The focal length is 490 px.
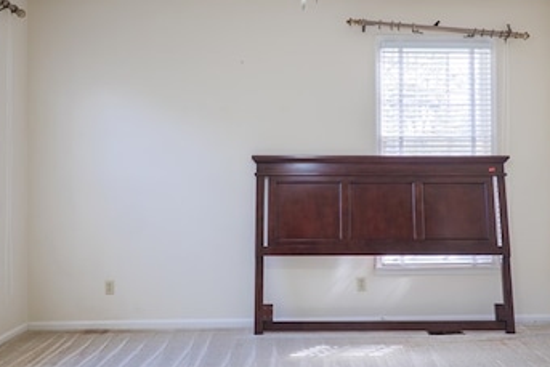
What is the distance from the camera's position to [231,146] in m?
3.99

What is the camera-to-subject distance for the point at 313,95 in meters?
3.96

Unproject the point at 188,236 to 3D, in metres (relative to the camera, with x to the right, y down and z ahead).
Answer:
(-0.69, 0.43, 4.01)

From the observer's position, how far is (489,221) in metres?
3.67

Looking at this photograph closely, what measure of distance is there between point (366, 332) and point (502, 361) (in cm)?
100

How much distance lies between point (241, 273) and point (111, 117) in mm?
1634

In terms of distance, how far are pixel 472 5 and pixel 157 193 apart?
3001 millimetres

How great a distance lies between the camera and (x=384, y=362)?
3148mm

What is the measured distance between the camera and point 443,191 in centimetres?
370

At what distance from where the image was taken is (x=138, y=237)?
4.02 meters

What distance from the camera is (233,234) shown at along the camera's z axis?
3.99m

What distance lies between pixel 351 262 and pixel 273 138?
1185 mm

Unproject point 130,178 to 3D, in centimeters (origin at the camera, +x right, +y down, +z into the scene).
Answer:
(-115, -4, 402)

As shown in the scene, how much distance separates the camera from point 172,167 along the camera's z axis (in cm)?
401

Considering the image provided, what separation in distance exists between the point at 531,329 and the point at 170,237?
9.72ft

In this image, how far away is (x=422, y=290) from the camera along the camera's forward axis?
12.8 ft

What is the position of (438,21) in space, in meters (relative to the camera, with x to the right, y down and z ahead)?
(1.35, -1.33, 3.89)

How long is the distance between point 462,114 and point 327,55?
1215 millimetres
